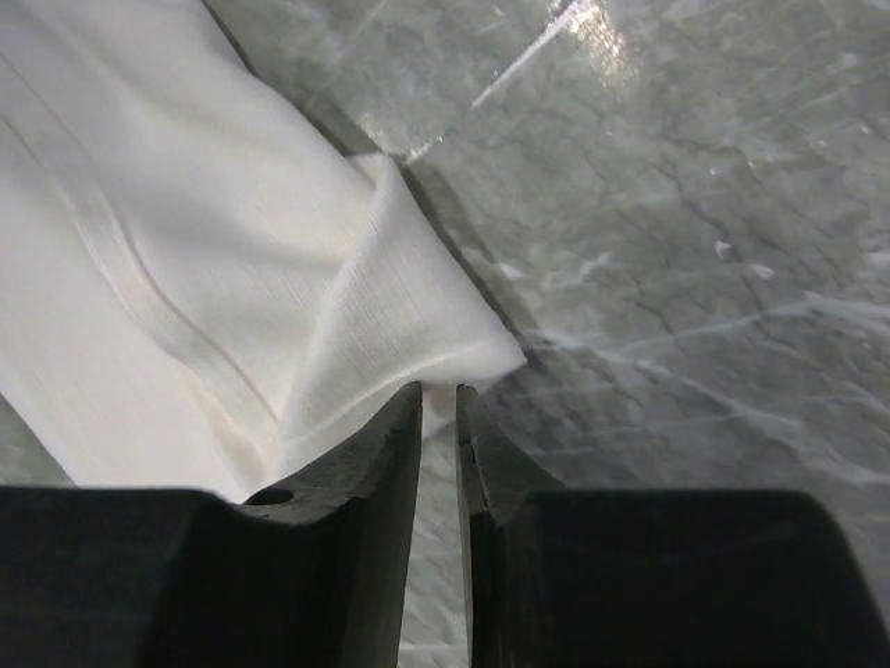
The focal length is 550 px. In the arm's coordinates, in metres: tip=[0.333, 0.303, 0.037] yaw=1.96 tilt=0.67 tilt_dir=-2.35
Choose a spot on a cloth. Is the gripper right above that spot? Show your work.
Cloth: at (210, 279)
Where the gripper would land: (447, 386)
Gap right in the picture ≈ -0.079 m
Gap up in the picture ≈ 0.028 m
Picture right, in the arm's axes = (cos(yaw), sin(yaw)) = (cos(1.96), sin(1.96)) = (-0.379, 0.925)
Picture up, in the arm's axes = (-sin(yaw), cos(yaw)) = (-0.925, -0.379)
Move = gap right × picture right + gap up × picture up = -0.079 × (-0.379, 0.925) + 0.028 × (-0.925, -0.379) = (0.004, -0.084) m
New position = tip + move = (0.333, 0.303) + (0.004, -0.084) = (0.337, 0.219) m
Distance to move = √(0.004² + (-0.084)²) = 0.084 m
Lined up (within 0.02 m)? 0.084 ≥ 0.02, so no
